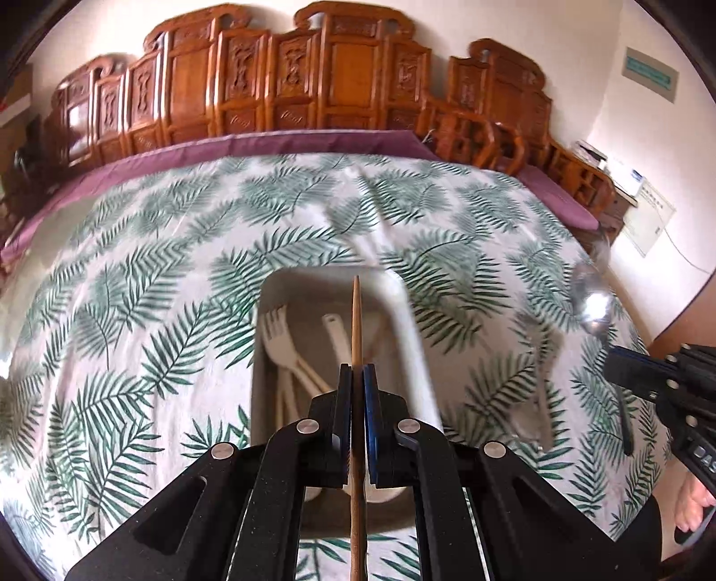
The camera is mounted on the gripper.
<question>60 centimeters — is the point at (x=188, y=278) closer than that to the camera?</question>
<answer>Yes</answer>
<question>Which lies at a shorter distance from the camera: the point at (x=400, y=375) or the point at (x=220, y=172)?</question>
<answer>The point at (x=400, y=375)</answer>
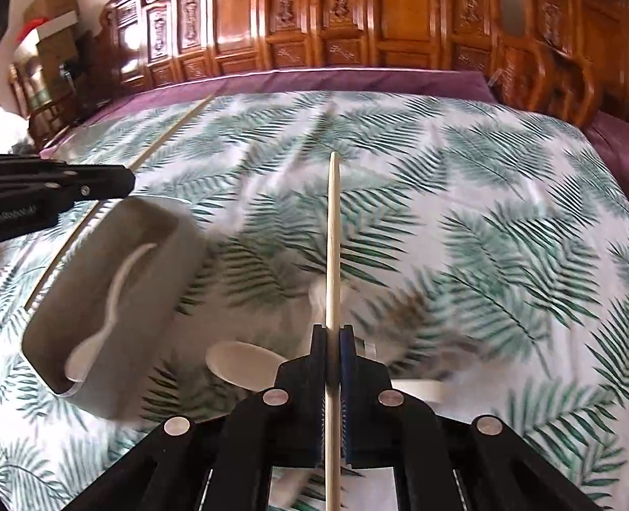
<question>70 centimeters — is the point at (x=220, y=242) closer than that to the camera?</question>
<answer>Yes</answer>
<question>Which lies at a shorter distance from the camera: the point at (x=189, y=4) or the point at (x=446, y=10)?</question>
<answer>The point at (x=446, y=10)</answer>
